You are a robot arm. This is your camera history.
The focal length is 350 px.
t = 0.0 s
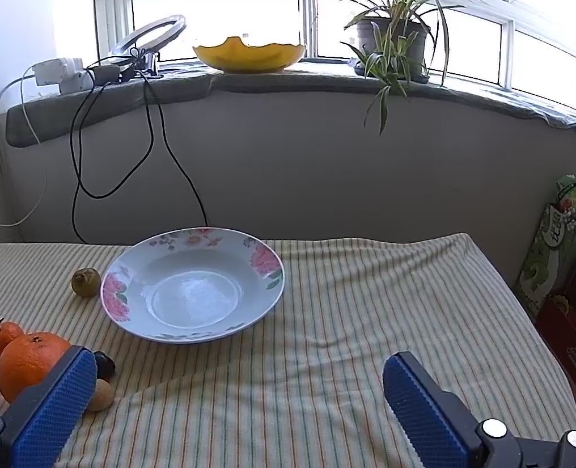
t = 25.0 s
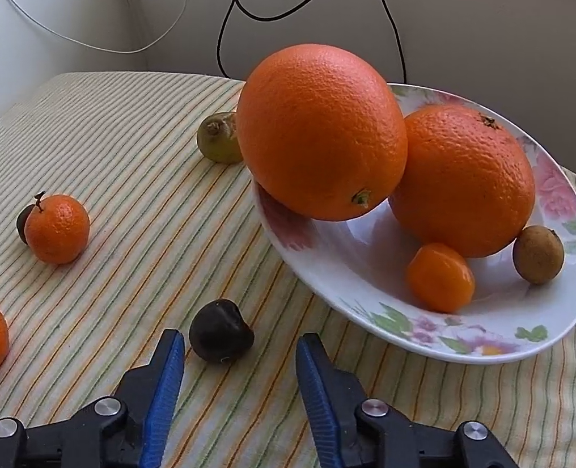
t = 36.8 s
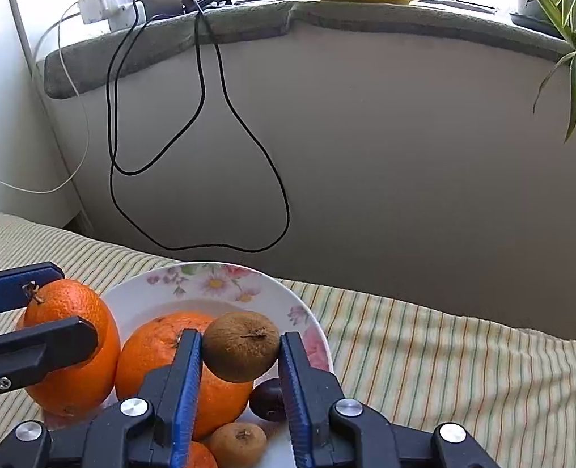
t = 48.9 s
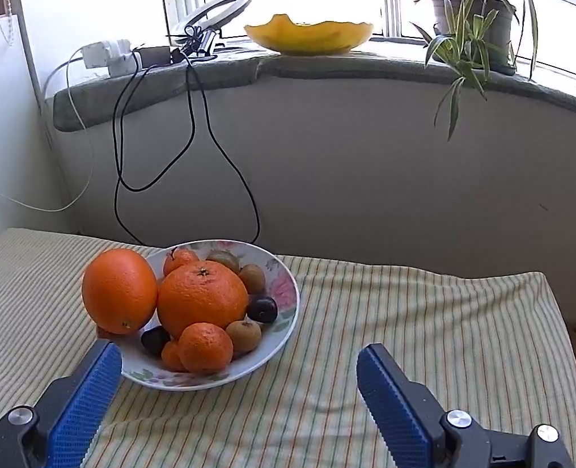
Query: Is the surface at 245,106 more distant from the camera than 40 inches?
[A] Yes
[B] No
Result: B
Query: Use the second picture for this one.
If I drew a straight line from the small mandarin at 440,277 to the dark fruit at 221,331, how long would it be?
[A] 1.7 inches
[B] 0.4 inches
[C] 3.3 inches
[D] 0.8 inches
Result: C
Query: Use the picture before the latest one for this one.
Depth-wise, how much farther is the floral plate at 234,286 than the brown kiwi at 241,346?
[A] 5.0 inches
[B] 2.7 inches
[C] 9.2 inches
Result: A
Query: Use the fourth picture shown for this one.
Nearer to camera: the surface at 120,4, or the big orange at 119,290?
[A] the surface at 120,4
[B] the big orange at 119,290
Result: B
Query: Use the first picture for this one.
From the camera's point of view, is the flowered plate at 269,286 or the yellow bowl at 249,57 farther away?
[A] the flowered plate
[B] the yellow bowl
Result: B
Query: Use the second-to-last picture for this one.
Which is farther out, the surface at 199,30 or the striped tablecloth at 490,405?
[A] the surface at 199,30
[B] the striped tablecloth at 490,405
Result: A
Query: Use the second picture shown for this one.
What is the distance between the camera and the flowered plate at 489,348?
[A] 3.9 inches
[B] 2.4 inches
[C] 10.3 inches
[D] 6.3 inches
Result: A
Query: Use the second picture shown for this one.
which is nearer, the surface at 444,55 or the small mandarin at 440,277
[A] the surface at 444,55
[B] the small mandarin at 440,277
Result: B
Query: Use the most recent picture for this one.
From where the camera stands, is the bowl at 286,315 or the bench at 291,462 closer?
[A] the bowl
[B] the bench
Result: B
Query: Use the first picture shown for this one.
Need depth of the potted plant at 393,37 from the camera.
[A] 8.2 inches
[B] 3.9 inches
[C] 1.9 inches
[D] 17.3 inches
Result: D
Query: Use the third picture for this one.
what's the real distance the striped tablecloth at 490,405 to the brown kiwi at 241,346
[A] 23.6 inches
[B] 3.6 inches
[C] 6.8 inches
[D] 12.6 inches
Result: C
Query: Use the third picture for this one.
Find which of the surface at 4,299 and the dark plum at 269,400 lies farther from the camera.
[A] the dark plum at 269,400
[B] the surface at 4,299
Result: A
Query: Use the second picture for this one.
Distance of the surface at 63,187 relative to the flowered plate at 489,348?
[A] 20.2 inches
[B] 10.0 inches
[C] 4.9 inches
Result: B
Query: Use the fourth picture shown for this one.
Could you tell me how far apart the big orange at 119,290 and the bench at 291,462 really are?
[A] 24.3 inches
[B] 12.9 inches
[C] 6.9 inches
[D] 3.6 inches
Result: C
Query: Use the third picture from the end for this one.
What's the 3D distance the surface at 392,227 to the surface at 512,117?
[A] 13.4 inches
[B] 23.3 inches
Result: A
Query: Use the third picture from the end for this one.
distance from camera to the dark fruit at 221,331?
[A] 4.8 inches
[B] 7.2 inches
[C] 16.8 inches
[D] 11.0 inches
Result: A
